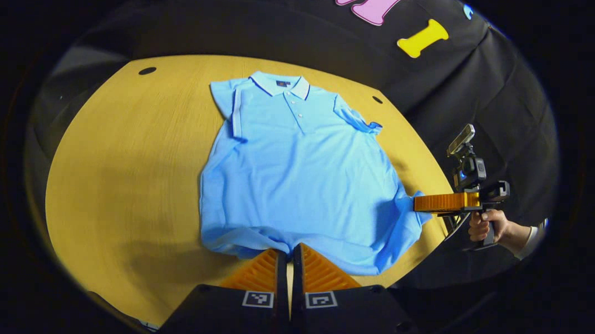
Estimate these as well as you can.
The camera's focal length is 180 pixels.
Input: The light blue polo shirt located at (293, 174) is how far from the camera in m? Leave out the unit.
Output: 0.266
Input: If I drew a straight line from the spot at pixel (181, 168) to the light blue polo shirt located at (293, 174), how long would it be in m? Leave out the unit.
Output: 0.163
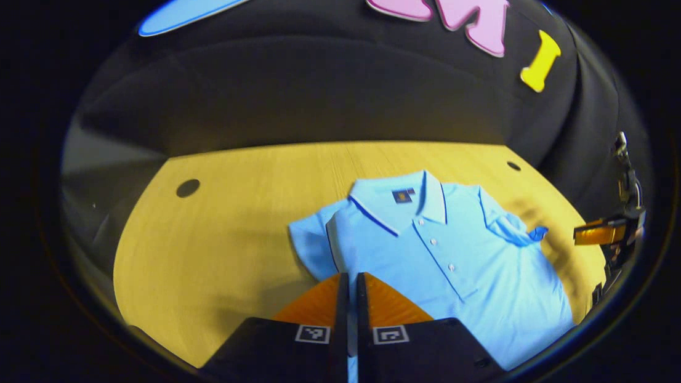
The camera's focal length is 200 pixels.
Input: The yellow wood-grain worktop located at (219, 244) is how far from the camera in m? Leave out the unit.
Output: 0.216
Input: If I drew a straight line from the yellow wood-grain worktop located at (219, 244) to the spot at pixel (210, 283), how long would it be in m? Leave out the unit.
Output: 0.064
